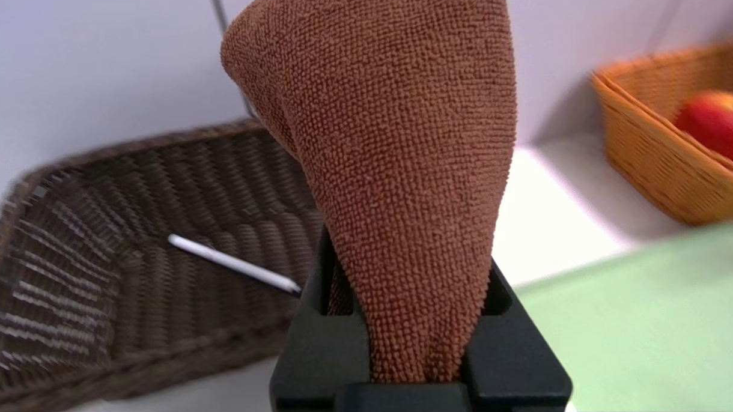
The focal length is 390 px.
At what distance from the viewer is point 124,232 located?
0.34 m

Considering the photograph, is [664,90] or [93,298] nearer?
[93,298]

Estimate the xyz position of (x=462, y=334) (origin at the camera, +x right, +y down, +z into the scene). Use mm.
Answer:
(18, 25, 75)

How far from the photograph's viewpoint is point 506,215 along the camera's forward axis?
38.1 centimetres

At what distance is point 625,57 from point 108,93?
0.48m

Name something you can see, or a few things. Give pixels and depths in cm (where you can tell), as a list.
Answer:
- white pen [232,263]: 32.9 cm
- cloth [391,141]

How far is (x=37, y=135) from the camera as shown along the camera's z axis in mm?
283

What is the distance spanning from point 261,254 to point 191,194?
0.08 metres

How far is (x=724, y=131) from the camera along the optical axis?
350 millimetres

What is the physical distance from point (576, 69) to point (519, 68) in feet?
0.23

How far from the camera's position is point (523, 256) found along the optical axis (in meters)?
0.35

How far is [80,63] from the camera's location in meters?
0.26

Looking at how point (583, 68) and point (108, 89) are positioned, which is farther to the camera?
point (583, 68)

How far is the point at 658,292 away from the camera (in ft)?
1.01

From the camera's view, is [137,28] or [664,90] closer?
[137,28]

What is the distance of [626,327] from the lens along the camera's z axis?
11.45 inches

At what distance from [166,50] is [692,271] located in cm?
44.0

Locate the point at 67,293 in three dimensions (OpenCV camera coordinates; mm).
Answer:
(-216, 64, 273)
